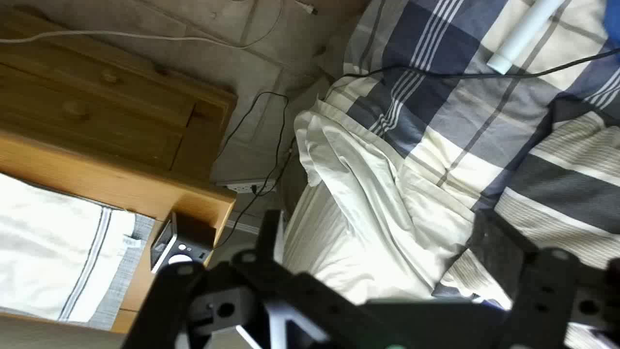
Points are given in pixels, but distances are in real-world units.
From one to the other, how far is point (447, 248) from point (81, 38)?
1.104m

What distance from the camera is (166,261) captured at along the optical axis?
60.6cm

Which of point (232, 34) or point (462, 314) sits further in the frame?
point (232, 34)

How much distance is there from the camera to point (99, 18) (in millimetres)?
1040

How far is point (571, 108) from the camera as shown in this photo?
0.575 m

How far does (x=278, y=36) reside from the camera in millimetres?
1131

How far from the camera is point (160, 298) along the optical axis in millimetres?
93

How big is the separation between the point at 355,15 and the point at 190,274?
1.172 m

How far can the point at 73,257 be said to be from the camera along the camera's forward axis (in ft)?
2.139

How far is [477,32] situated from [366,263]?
47.5 cm

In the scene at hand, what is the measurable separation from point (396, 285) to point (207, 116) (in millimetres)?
671

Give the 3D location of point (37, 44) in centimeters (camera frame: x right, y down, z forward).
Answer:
(-68.5, -32.6, 87.9)

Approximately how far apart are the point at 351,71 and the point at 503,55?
1.027 ft

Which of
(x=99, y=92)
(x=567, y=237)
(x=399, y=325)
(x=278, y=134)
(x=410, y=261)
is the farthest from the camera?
(x=278, y=134)

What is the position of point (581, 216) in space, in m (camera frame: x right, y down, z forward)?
(0.400, 0.061, 0.532)

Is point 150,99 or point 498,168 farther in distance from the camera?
point 150,99

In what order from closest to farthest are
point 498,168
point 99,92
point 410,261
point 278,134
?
point 498,168 < point 410,261 < point 99,92 < point 278,134

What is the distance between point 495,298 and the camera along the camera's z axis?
2.116 ft

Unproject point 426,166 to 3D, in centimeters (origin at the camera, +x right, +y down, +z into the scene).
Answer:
(20.1, -1.7, 64.1)

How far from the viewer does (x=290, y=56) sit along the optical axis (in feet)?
3.834

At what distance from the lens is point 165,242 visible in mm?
605

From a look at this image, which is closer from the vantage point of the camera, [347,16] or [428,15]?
[428,15]

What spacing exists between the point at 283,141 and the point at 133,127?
1.977 feet
